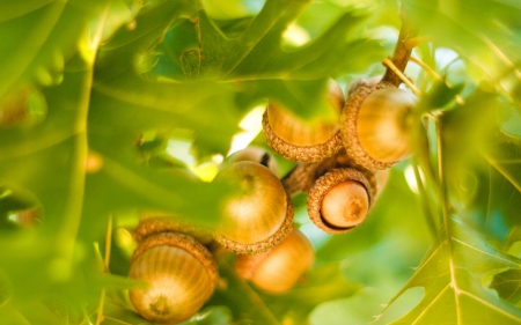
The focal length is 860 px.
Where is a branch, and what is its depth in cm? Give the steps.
Location: (402, 51)
Edges: (393, 83), (410, 23)
Size in the image = √((410 − 393)² + (83 − 23)²) = 62 px
True size ≈ 1.3 cm
Depth = focal length × true size / size in the image = 860 × 1.3 / 62 = 18.0 cm
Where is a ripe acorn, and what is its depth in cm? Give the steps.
Location: (252, 209)
Edges: (252, 162), (252, 252)
Size in the image = 252 − 162 = 90 px
True size ≈ 1.9 cm
Depth = focal length × true size / size in the image = 860 × 1.9 / 90 = 18.2 cm
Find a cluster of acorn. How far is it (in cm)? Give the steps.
Location: (269, 201)
Edges: (137, 308), (412, 100)
Size in the image = √((412 − 137)² + (308 − 100)²) = 345 px
True size ≈ 7.2 cm
Depth = focal length × true size / size in the image = 860 × 7.2 / 345 = 17.9 cm
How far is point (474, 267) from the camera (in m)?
0.182
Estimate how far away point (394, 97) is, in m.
0.174
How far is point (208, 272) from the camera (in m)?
0.187
